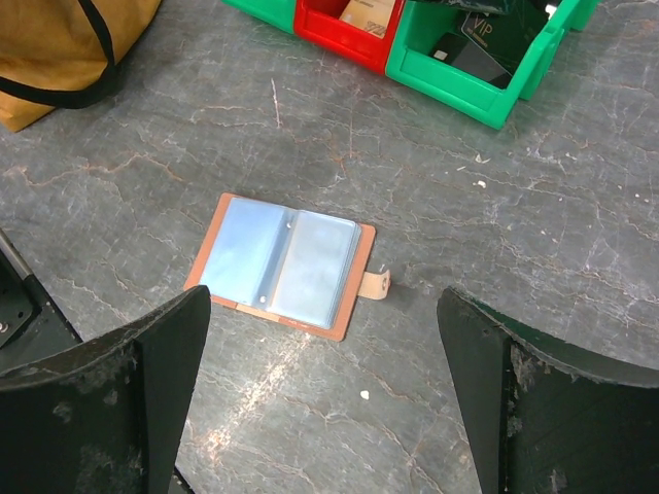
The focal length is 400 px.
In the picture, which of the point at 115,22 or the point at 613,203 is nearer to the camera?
the point at 613,203

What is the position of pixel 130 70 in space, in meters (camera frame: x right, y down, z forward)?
(-0.252, -0.227, 0.509)

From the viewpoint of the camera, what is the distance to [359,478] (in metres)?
0.298

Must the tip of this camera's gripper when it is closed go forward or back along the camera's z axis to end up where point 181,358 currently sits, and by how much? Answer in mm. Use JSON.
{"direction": "back", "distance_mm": 28}

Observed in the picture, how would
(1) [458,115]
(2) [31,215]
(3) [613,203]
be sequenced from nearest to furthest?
(3) [613,203] → (1) [458,115] → (2) [31,215]

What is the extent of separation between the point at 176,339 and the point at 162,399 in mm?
17

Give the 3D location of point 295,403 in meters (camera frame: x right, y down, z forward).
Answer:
(-0.027, 0.126, 0.327)

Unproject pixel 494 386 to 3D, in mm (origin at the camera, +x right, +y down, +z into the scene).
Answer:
(42, 35, 101)

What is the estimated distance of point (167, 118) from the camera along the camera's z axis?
0.466m

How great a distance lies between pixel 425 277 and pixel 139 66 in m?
0.445

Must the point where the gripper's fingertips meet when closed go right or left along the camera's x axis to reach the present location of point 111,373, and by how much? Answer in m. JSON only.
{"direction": "left", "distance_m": 0.042}

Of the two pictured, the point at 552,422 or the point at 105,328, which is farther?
the point at 105,328

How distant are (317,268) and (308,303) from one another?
0.102 ft

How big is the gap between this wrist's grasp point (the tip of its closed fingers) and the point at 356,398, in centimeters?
19.7

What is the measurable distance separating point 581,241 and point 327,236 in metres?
0.204

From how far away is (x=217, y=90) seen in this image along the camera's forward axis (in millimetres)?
461

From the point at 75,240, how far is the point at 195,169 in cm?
15.4

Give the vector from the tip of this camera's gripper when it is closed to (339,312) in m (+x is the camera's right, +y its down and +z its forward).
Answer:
(0.012, 0.036, 0.188)

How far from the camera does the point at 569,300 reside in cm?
30.4

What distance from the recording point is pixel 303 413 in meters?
0.323

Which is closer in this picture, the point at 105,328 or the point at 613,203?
the point at 613,203

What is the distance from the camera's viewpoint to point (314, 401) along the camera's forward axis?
0.324m

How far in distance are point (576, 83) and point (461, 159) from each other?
0.406ft

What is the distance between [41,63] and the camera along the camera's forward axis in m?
0.465

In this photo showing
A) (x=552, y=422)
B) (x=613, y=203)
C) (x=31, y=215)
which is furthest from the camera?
(x=31, y=215)

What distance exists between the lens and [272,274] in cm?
35.7

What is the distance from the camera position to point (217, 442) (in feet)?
1.087
